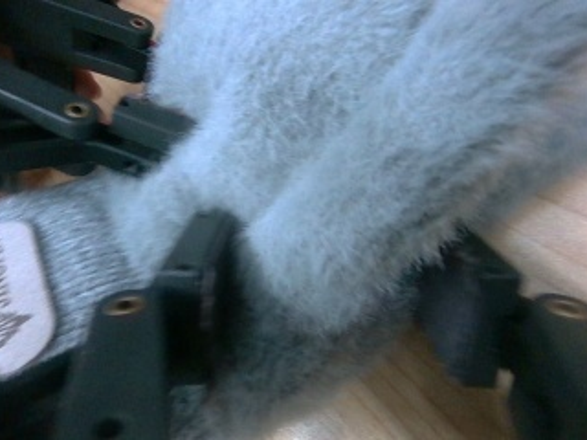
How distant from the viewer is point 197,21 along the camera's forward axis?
0.095 m

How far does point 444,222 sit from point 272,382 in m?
0.048

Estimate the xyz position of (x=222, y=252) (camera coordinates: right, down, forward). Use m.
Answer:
(-0.014, 0.006, 0.080)

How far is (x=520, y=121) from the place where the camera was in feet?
0.211

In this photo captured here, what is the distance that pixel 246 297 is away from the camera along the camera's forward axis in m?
0.084

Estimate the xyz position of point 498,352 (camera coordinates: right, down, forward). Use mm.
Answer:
(37, 24, 73)

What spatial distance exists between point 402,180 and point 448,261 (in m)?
0.019

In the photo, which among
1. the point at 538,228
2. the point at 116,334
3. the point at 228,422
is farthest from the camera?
the point at 538,228

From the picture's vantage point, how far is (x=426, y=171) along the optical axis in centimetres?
7.0

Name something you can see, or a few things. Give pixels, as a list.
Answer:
- pale label [0,290]

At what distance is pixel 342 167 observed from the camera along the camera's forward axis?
0.254 feet

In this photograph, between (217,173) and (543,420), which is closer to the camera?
(543,420)

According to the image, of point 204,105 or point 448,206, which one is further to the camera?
point 204,105

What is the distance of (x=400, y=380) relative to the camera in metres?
0.102

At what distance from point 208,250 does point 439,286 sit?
1.83 inches

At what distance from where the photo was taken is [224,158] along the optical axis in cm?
8.9

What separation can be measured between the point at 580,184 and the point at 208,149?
93 mm

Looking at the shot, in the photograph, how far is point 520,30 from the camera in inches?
2.44
